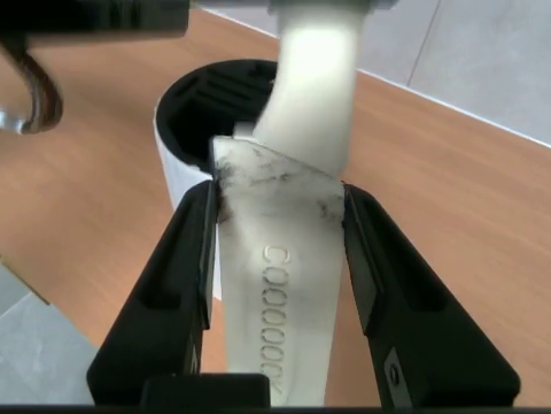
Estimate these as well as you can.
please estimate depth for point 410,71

623 mm

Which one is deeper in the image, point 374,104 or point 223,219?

point 374,104

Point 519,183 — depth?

517 mm

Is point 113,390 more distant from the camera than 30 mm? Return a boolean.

true

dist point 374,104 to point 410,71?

84 mm

